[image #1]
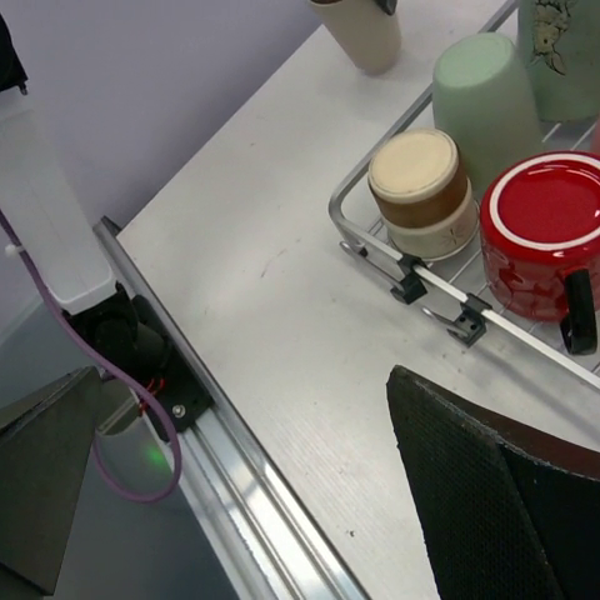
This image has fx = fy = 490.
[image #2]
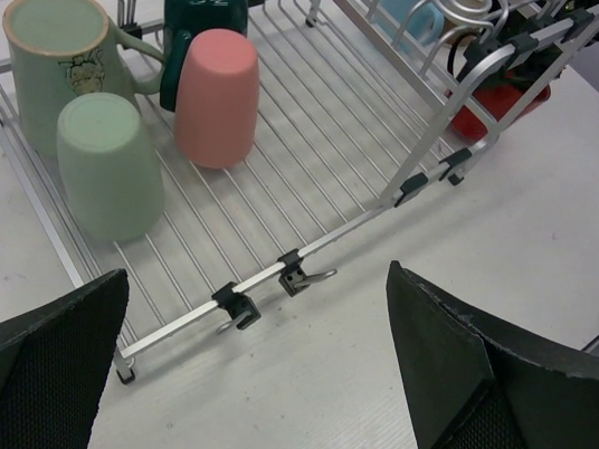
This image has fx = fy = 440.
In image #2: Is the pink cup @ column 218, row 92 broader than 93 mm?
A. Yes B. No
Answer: B
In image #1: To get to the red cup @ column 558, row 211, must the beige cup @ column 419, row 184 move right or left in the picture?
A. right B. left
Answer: A
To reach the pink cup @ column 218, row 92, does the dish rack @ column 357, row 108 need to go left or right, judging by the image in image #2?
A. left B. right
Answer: A
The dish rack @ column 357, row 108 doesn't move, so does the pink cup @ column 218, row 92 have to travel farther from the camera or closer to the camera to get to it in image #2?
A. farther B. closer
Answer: A
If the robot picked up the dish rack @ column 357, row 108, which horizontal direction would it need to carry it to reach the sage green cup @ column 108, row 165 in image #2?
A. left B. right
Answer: A
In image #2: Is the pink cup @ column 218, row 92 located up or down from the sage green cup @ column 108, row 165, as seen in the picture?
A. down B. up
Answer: B
